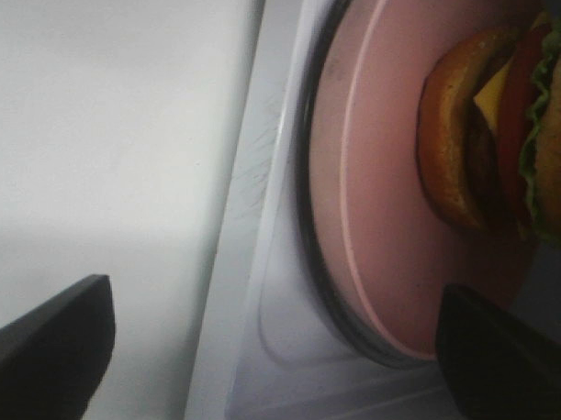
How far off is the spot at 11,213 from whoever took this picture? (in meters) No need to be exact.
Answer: 0.17 meters
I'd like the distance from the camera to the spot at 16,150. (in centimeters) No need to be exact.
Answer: 17 centimeters
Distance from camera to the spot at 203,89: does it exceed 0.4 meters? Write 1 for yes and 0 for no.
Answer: 0
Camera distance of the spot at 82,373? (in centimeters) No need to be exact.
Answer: 10 centimeters
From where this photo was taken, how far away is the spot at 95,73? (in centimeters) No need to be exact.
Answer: 19 centimeters
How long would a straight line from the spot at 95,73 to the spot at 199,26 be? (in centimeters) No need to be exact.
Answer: 6 centimeters
